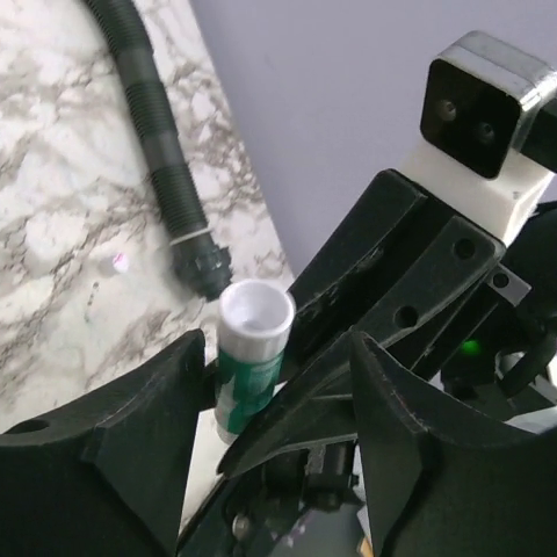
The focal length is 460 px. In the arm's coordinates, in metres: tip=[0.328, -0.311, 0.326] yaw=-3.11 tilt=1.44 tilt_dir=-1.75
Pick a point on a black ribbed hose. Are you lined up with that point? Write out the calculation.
Black ribbed hose: pixel (156, 139)
Spot straight below the gripper: left of the picture
Error right in the picture ≈ 0.136 m
Error up in the picture ≈ 0.331 m
Picture right, in the arm's axes = (cos(yaw), sin(yaw)) = (cos(-3.11), sin(-3.11)) = (-1.000, -0.032)
Picture up, in the arm's axes = (-sin(yaw), cos(yaw)) = (0.032, -1.000)
Move = error right · picture right + error up · picture up = 0.136 · (-1.000, -0.032) + 0.331 · (0.032, -1.000) = (-0.125, -0.335) m
Goal = tip + move = (0.328, -0.311) + (-0.125, -0.335) = (0.203, -0.646) m
Length of the move = √((-0.125)² + (-0.335)²) = 0.358 m
Lined up (within 0.02 m)? 0.358 ≥ 0.02, so no
